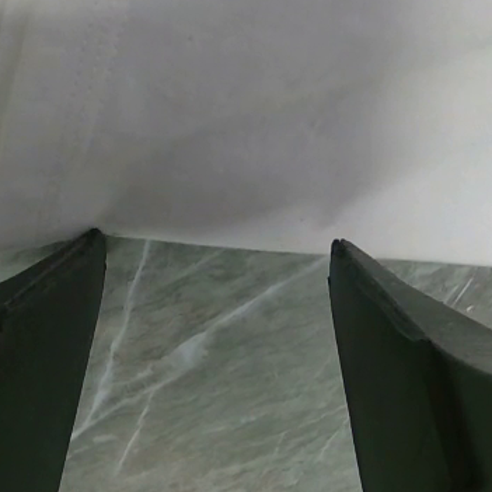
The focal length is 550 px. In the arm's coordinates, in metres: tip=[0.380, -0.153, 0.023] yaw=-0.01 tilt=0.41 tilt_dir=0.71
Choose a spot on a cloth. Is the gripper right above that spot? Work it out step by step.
Cloth: at (412, 51)
Going straight down, the gripper lands at: (205, 224)
Offset right in the image ≈ 0.056 m
Offset up in the image ≈ 0.047 m
Image right, in the arm's axes = (cos(yaw), sin(yaw)) = (cos(-0.01), sin(-0.01)) = (1.000, -0.010)
Image up, in the arm's axes = (-sin(yaw), cos(yaw)) = (0.010, 1.000)
Move = offset right × image right + offset up × image up = 0.056 × (1.000, -0.010) + 0.047 × (0.010, 1.000) = (0.056, 0.046) m
Target = tip + move = (0.380, -0.153) + (0.056, 0.046) = (0.436, -0.107) m
Distance to move = √(0.056² + 0.046²) = 0.072 m
Lined up (within 0.02 m)? 0.072 ≥ 0.02, so no
